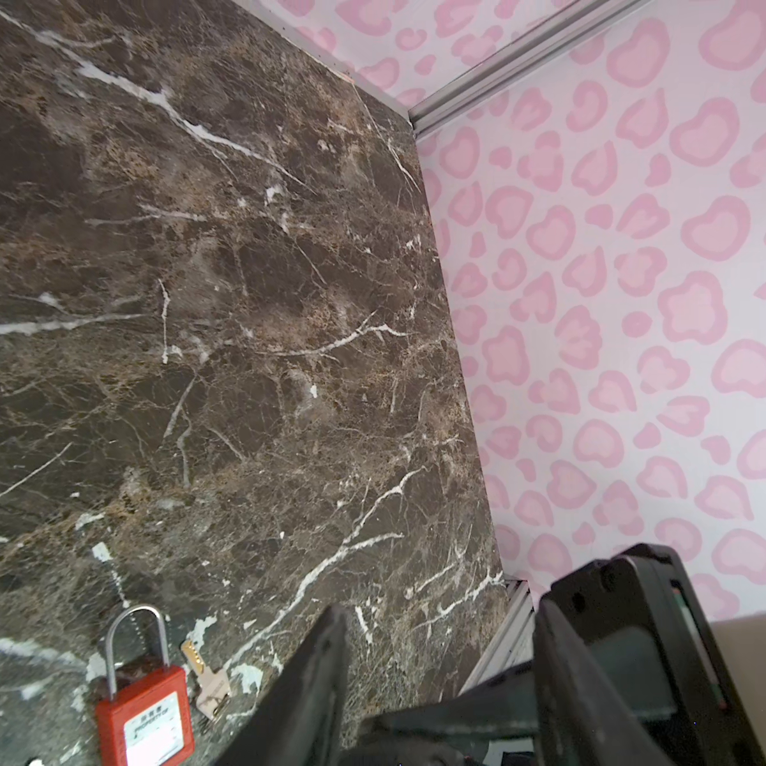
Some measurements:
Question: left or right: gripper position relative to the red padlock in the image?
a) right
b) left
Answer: a

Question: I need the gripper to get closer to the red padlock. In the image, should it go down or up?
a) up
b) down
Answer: b

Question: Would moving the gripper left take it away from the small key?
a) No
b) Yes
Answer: a

